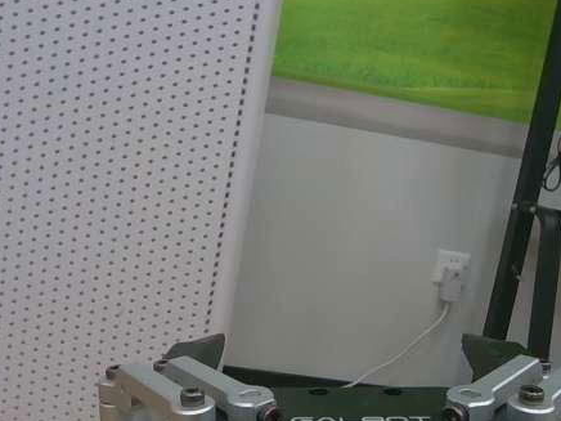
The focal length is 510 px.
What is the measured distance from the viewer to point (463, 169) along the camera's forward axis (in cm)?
122.8

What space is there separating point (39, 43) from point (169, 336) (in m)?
0.419

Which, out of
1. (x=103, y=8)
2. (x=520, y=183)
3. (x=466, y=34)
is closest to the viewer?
(x=103, y=8)

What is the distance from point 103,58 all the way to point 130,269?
0.279 metres

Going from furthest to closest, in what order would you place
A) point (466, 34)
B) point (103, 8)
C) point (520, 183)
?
point (466, 34)
point (520, 183)
point (103, 8)

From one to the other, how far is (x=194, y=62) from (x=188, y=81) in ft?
0.086

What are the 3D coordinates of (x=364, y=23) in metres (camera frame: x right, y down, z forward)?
(0.199, -0.437, 1.187)

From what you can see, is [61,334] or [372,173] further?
[372,173]

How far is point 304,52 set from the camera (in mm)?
1193

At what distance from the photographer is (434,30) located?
119.0 centimetres

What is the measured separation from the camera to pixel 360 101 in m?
1.207

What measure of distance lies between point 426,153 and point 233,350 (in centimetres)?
68.6

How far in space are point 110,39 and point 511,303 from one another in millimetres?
972

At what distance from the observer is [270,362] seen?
128.0cm

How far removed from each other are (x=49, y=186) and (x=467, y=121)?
3.092ft

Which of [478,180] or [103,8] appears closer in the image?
[103,8]

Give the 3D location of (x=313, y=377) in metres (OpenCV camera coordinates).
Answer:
(0.084, 0.425, 1.270)

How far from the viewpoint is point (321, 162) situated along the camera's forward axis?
1223 millimetres

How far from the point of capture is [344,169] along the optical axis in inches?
48.25

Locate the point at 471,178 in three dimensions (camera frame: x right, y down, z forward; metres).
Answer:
(0.476, -0.080, 1.231)

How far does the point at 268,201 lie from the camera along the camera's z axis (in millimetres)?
1233

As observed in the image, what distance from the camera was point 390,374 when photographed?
4.216 ft

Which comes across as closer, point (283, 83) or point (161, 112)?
point (161, 112)
